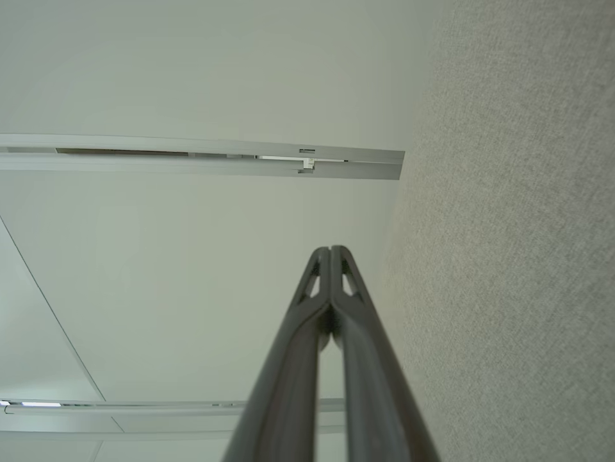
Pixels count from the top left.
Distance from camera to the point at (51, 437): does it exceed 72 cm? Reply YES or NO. YES.
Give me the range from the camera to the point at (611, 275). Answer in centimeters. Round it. 13 cm.
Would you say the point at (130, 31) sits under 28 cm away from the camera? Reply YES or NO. NO.
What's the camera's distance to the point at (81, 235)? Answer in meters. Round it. About 0.84 m from the camera.
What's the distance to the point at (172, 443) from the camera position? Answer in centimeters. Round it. The depth is 128 cm.
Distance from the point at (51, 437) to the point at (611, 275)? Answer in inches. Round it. About 75 in.
